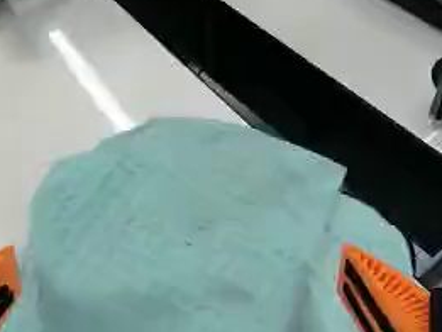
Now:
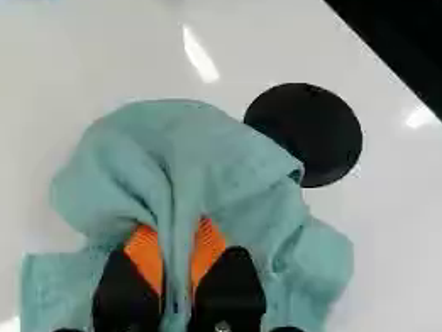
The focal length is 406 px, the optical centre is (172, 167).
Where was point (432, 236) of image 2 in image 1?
hidden
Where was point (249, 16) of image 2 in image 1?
[101, 73]
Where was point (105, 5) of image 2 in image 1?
out of view
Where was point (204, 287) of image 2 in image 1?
moved
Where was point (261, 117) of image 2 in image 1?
hidden
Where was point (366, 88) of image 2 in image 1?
hidden
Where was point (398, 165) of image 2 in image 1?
hidden
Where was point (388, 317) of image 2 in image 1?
out of view
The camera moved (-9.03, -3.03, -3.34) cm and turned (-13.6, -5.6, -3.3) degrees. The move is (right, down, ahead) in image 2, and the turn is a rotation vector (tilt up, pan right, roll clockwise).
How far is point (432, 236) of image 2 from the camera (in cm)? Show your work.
Match in image 1: hidden, so can't triangulate
Depth by eye ≈ 27.5 cm
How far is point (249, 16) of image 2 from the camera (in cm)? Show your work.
Match in image 1: (101, 73)
Lens distortion: small
With the camera's turn undone = (101, 73) rotated by (13.6, 5.6, 3.3) degrees = (146, -38)
Parallax in x = 146 - 249 = -103 px
Pixels from centre = 146 - 172 = -26 px
Depth = (focal length × move right - pixels from centre × move ahead) / parallax = (406 × (-9.03) - (-26) × (-3.34)) / (-103) = (-3666.18 - 86.84) / (-103) = -3753.02 / (-103) = 36.4 cm
